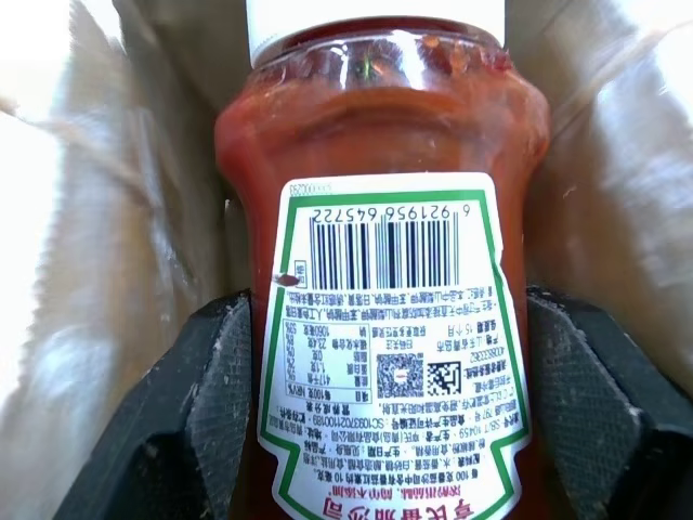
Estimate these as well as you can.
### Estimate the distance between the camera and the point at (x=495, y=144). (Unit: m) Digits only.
0.073

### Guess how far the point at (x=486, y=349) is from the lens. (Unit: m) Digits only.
0.074

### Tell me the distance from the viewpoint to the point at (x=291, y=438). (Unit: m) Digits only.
0.077

